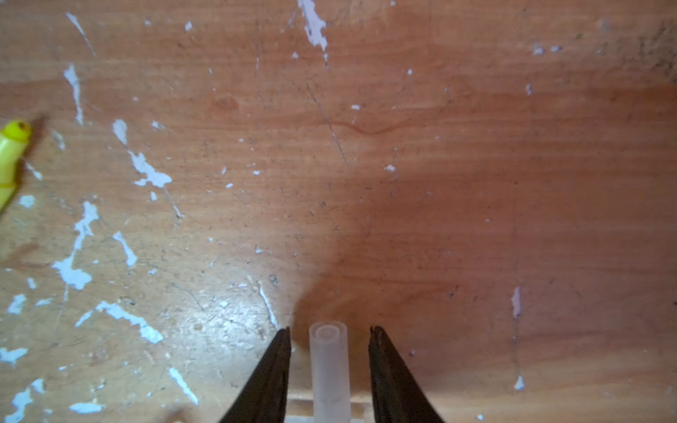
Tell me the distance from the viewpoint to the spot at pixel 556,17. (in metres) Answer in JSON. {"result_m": 0.093}
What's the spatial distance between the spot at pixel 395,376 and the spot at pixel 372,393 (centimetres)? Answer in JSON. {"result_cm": 3.5}
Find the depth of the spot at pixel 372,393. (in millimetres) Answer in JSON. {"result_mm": 93}
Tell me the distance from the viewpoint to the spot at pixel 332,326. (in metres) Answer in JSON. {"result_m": 0.102}
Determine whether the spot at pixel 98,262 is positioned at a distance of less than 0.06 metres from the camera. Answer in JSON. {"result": false}
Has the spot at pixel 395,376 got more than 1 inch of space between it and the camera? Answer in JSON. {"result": true}
